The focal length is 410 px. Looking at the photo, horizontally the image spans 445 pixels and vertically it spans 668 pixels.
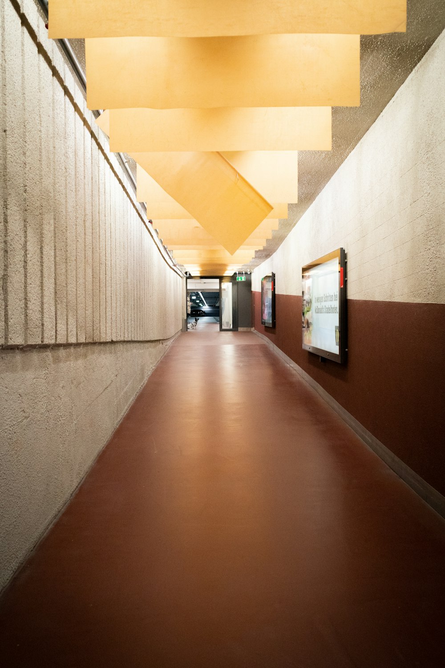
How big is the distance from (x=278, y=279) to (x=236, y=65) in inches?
319

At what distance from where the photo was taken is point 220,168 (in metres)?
3.46

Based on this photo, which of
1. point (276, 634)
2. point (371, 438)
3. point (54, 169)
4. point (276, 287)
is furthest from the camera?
point (276, 287)

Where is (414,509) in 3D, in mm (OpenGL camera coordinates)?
(1164, -1067, -2465)

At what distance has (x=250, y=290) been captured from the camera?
17375mm

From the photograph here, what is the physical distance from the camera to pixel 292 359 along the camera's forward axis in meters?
8.12

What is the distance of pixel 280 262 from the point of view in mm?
9773

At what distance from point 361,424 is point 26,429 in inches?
117

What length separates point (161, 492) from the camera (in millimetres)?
2693

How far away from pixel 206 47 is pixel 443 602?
283 centimetres

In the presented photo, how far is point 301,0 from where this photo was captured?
1652 millimetres

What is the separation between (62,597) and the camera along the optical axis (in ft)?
5.62

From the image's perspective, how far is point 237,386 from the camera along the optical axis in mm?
6059

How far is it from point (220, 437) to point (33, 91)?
116 inches

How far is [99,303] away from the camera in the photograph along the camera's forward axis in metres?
3.24

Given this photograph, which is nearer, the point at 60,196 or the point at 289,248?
the point at 60,196

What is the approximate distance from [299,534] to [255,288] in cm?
1422

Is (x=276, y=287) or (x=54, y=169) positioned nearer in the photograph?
(x=54, y=169)

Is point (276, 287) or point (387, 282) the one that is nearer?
point (387, 282)

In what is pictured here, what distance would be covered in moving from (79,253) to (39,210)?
68 cm

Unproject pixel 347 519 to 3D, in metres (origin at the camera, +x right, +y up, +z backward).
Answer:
(0.73, -1.08, -2.36)

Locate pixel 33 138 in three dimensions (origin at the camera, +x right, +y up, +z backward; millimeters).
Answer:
(-915, 943, -1960)

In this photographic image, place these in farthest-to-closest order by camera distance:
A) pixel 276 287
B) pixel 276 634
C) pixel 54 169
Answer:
pixel 276 287, pixel 54 169, pixel 276 634
